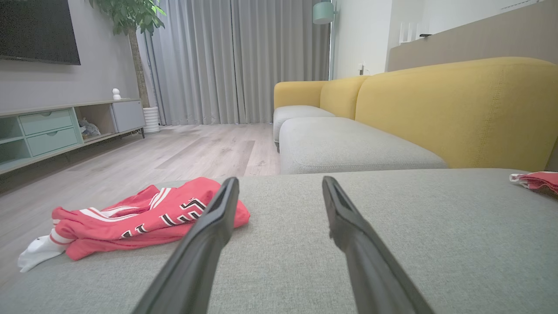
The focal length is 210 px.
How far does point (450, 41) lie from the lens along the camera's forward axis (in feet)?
3.692

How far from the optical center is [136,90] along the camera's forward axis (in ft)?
9.981

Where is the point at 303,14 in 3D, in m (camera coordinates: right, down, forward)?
(0.380, -2.389, 3.281)

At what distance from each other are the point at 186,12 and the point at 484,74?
3894mm

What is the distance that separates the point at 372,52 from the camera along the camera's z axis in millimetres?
1990

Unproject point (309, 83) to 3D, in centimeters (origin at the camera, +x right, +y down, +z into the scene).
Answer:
(40.4, -111.7, 282.9)

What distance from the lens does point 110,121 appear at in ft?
7.194

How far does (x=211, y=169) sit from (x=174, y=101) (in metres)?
2.592

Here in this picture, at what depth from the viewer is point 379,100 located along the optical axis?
1.320 meters

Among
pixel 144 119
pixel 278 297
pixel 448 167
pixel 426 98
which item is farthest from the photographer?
pixel 144 119

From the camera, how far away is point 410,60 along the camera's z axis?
147.5 centimetres

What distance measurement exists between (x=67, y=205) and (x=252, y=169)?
109.5 cm

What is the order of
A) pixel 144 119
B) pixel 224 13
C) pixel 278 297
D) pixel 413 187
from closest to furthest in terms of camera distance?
pixel 278 297
pixel 413 187
pixel 144 119
pixel 224 13

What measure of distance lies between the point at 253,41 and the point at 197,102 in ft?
4.459

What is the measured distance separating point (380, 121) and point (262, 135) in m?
1.678

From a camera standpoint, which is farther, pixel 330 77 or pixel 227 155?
pixel 330 77

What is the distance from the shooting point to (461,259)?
24.5 cm

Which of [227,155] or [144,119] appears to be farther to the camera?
[144,119]

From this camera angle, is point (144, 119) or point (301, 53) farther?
point (301, 53)

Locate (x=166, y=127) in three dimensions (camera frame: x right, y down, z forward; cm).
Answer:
(-182.0, -63.9, 343.3)

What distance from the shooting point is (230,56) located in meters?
3.414

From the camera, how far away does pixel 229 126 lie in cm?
344.0

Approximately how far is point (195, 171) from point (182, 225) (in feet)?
4.642
